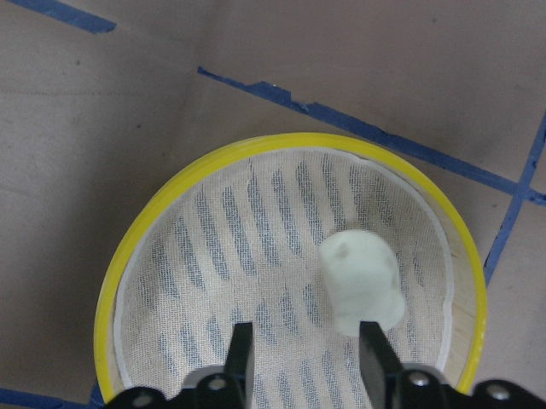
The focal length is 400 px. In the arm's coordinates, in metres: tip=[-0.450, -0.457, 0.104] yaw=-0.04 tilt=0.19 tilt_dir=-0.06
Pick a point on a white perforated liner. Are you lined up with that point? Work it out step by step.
White perforated liner: pixel (226, 257)
Spot straight below the gripper: (267, 279)
Error right in the image ≈ -0.027 m
Error up in the image ≈ 0.017 m
Image right, in the arm's axes = (cos(yaw), sin(yaw)) = (cos(-0.04), sin(-0.04)) = (0.999, -0.040)
Image up, in the arm's axes = (-sin(yaw), cos(yaw)) = (0.040, 0.999)
Move = error right × image right + error up × image up = -0.027 × (0.999, -0.040) + 0.017 × (0.040, 0.999) = (-0.026, 0.018) m
Target = tip + move = (-0.450, -0.457) + (-0.026, 0.018) = (-0.476, -0.439) m
Distance to move = √((-0.026)² + 0.018²) = 0.032 m
Lined up (within 0.02 m)? 0.032 ≥ 0.02, so no
